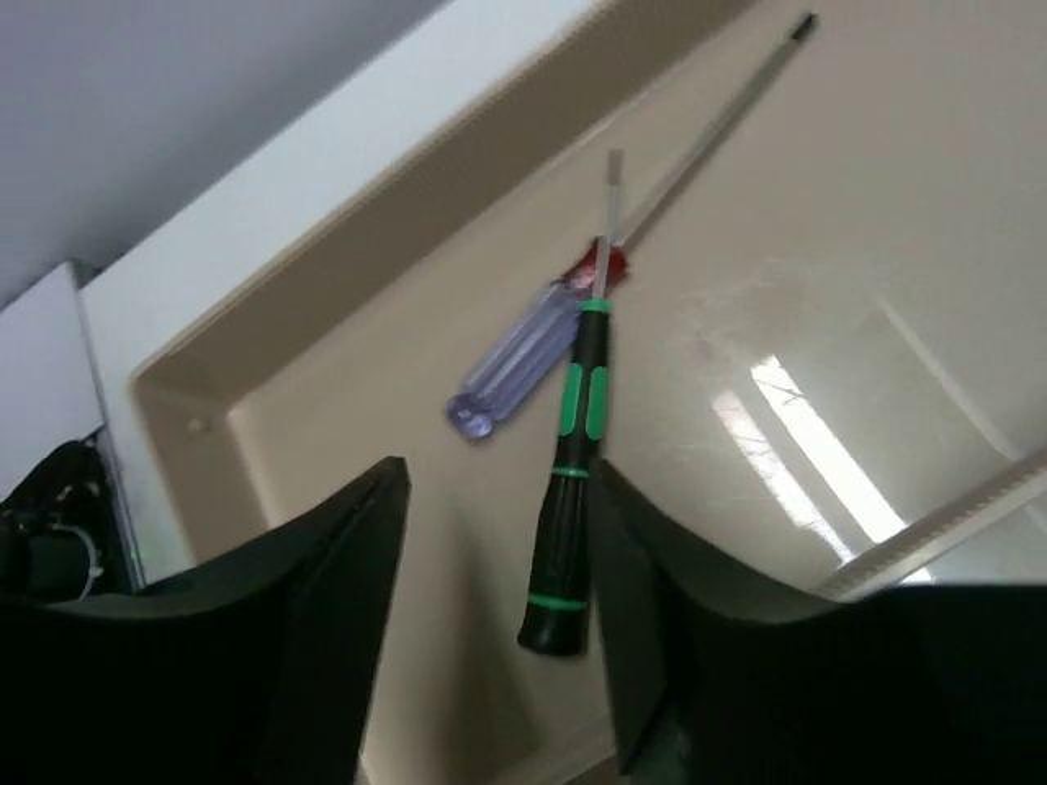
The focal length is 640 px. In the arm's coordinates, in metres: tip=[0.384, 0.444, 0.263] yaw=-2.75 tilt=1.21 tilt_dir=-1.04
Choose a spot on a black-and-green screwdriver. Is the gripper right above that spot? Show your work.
Black-and-green screwdriver: at (573, 475)
Going straight down, the gripper lands at: (539, 493)
Offset right in the picture: about 0.010 m
Offset up in the picture: about 0.004 m
Picture right, in the arm's axes = (cos(yaw), sin(yaw)) = (cos(-2.75), sin(-2.75)) = (-0.924, -0.382)
Picture up, in the arm's axes = (-sin(yaw), cos(yaw)) = (0.382, -0.924)
Move = offset right * picture right + offset up * picture up = 0.010 * (-0.924, -0.382) + 0.004 * (0.382, -0.924) = (-0.008, -0.008) m
Target = tip + move = (0.384, 0.444) + (-0.008, -0.008) = (0.376, 0.436) m
Length of the move = sqrt((-0.008)^2 + (-0.008)^2) = 0.011 m
Lined up (within 0.02 m)? 0.011 < 0.02, so yes
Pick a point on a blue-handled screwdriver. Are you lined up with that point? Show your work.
Blue-handled screwdriver: at (511, 373)
Going straight down, the gripper lands at: (539, 493)
Offset right in the picture: about -0.008 m
Offset up in the picture: about 0.036 m
Picture right, in the arm's axes = (cos(yaw), sin(yaw)) = (cos(-2.75), sin(-2.75)) = (-0.924, -0.382)
Picture up, in the arm's axes = (-sin(yaw), cos(yaw)) = (0.382, -0.924)
Move = offset right * picture right + offset up * picture up = -0.008 * (-0.924, -0.382) + 0.036 * (0.382, -0.924) = (0.021, -0.030) m
Target = tip + move = (0.384, 0.444) + (0.021, -0.030) = (0.405, 0.414) m
Length of the move = sqrt(0.021^2 + (-0.030)^2) = 0.037 m
Lined up (within 0.02 m)? 0.037 >= 0.02, so no
